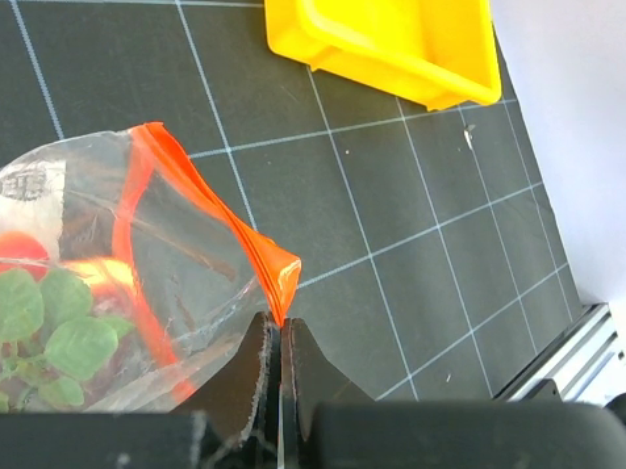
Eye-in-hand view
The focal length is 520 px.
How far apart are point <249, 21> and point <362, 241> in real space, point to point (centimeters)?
19.3
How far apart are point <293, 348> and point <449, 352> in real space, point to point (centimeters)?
39.4
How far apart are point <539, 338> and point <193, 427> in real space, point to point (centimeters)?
62.4
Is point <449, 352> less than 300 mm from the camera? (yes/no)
No.
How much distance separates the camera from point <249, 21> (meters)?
0.401
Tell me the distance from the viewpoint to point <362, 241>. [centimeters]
43.0
